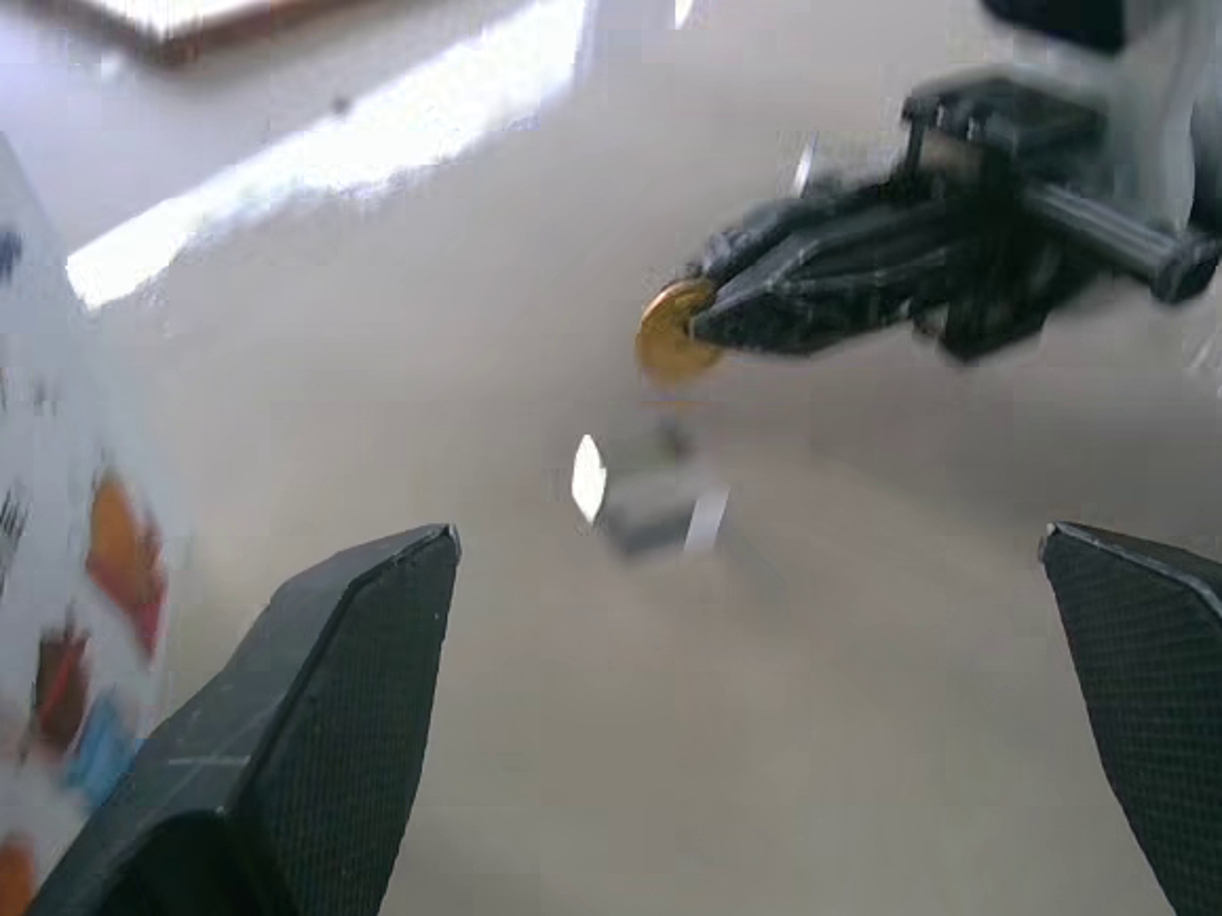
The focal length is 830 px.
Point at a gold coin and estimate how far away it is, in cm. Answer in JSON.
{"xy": [672, 355], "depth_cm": 18.9}
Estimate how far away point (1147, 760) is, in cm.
8.0
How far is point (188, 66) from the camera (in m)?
0.317
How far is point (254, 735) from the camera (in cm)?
6.0
